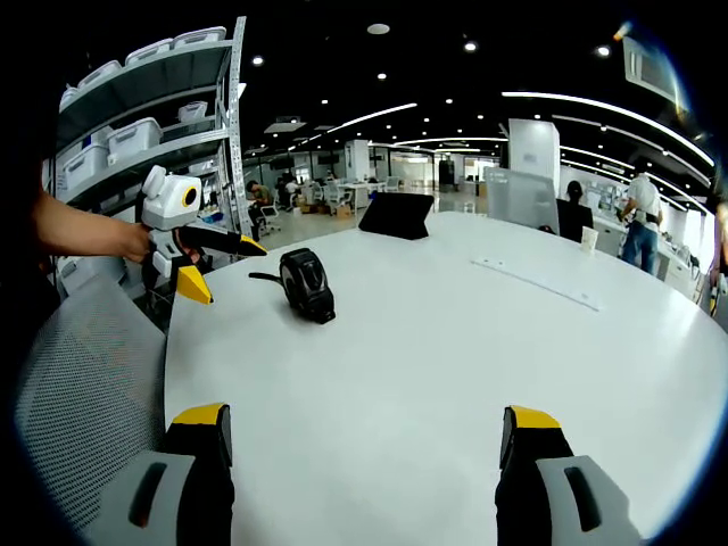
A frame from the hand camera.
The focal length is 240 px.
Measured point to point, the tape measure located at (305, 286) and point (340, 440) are 19.4 centimeters apart.
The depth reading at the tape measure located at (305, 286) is 29.9 centimeters.
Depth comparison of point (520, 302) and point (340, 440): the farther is point (520, 302).
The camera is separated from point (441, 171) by 473.2 centimeters.
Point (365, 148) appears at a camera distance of 490.9 centimeters.
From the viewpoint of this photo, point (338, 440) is 15.8 centimeters away.
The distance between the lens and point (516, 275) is 38.6 centimeters.
